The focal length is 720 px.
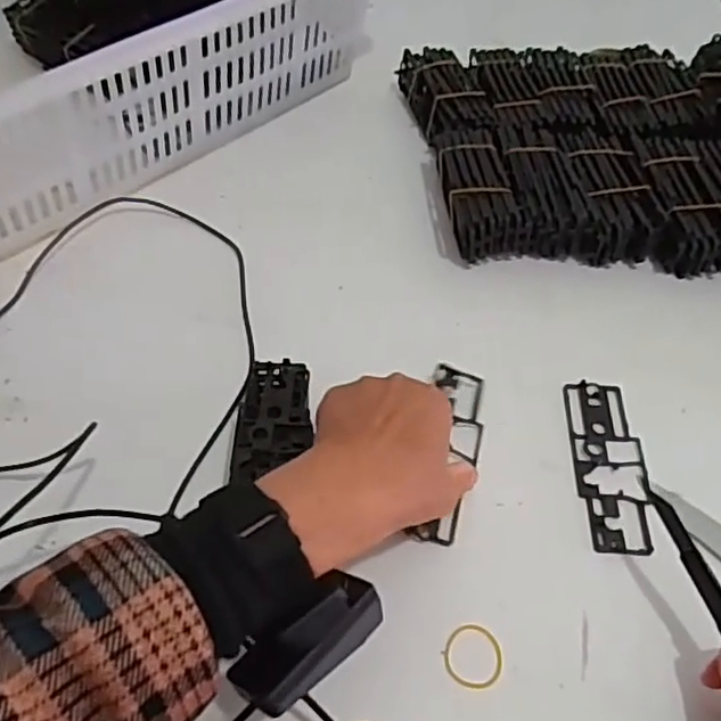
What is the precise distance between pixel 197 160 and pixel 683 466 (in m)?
0.47

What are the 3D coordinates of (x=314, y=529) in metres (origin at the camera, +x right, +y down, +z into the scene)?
(-0.020, 0.073, 0.314)

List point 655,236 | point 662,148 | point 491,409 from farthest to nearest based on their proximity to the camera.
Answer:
point 662,148 > point 655,236 > point 491,409

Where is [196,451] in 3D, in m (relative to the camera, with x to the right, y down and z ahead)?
(-0.105, 0.058, 0.463)

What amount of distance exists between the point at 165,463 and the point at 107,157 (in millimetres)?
262

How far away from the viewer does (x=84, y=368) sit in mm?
503

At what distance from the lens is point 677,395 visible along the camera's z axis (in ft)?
1.65

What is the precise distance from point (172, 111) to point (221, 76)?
0.177 feet

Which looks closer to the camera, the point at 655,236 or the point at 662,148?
the point at 655,236

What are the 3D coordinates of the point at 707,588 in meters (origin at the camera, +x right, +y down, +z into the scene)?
(0.178, 0.116, 0.370)

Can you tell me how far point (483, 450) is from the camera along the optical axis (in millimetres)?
466

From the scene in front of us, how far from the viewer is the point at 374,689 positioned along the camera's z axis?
1.235 feet

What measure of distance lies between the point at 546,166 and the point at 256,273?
249 millimetres

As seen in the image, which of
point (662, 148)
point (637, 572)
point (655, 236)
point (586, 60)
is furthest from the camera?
point (586, 60)

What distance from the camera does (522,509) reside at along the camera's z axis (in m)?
0.45

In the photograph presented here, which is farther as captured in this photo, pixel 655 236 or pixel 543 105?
pixel 543 105

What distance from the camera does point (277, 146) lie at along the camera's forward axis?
68.7cm

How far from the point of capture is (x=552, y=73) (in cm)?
68.1

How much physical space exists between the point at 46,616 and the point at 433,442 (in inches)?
8.01

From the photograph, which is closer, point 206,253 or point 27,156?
point 27,156

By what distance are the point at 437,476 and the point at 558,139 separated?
1.193ft

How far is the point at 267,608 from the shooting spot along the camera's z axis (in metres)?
0.30

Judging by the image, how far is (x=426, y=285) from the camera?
0.56m
